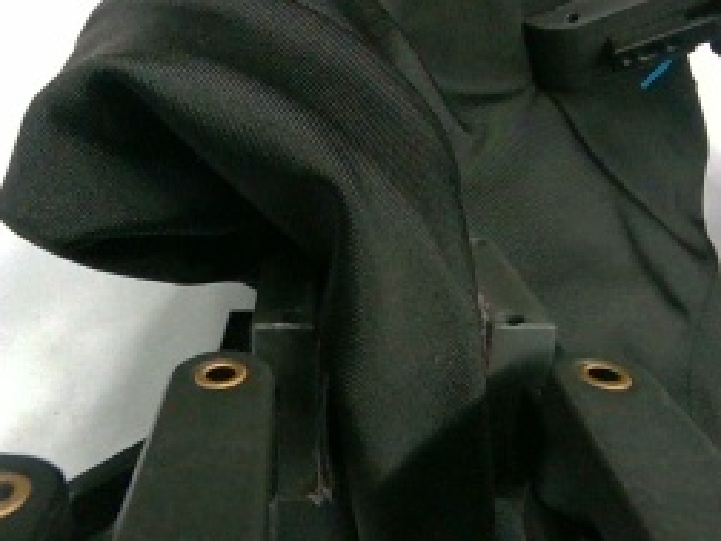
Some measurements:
farthest of the point at [4, 50] and the point at [436, 387] ... point at [4, 50]
Euclidean the point at [4, 50]–the point at [233, 158] (m) ... 0.153
the point at [75, 525] depth value (m) ... 0.063
camera-to-point at [233, 158] distance (m) ... 0.079
depth of the point at [319, 468] (m) ... 0.083
more distant: the point at [61, 101] or the point at [479, 84] ... point at [479, 84]
point-to-point distance the point at [436, 387]–the point at [319, 468] (m) ... 0.020
distance between the point at [479, 84] and the point at [61, 101] (m) ... 0.121
